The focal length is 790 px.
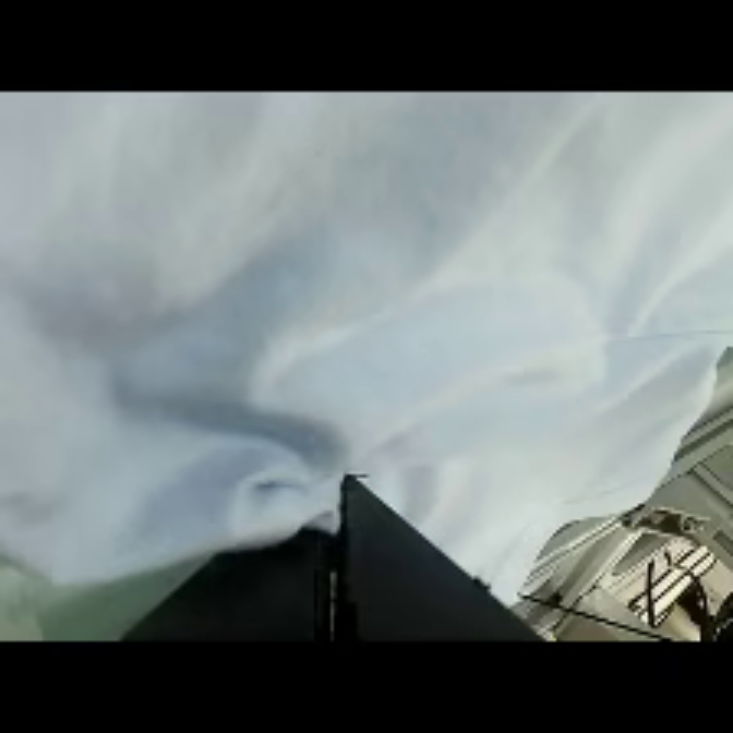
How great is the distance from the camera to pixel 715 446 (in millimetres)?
371
